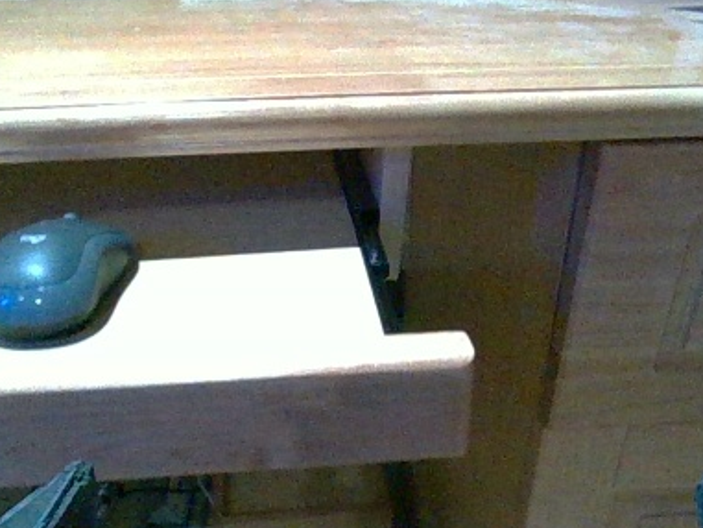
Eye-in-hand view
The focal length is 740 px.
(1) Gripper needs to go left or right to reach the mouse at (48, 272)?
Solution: left
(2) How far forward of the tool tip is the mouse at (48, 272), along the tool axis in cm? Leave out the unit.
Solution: 18.1
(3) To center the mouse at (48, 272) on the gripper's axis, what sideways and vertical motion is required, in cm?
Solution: left: 11.8 and down: 5.5
